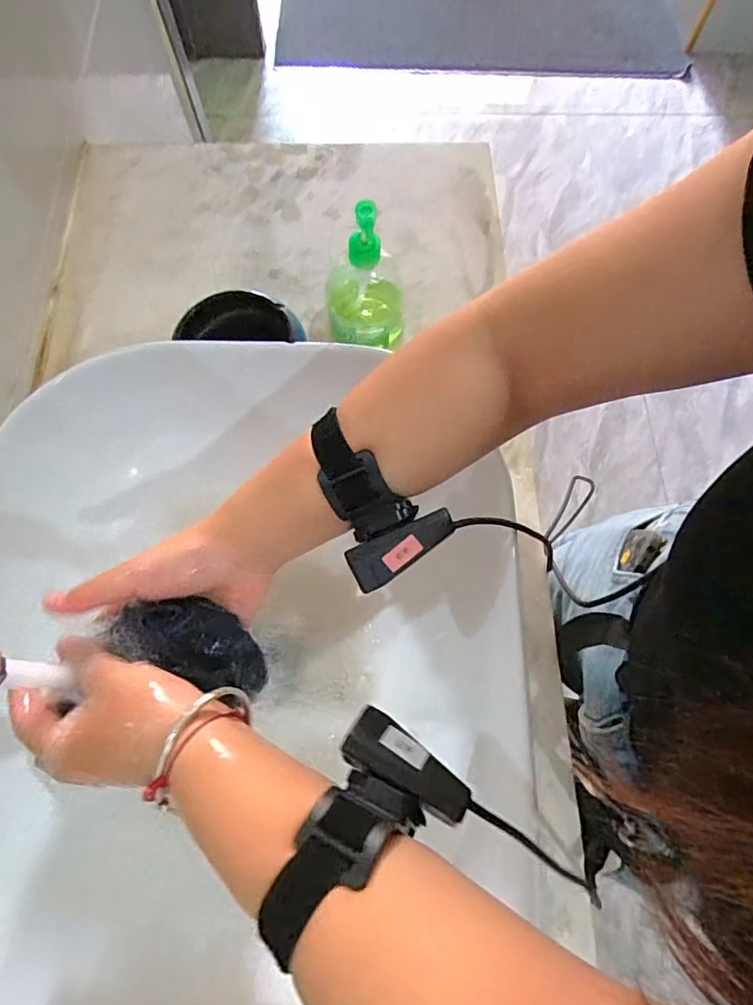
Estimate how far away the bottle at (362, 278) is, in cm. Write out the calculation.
Edges: (364, 199), (371, 347)
Actual size ≈ 14.8 cm
Size in the image = √((371 − 364)² + (347 − 199)²) = 148 px
Focal length ≈ 520 px
Depth = focal length × actual size / size in the image = 520 × 14.8 / 148 = 52.0 cm
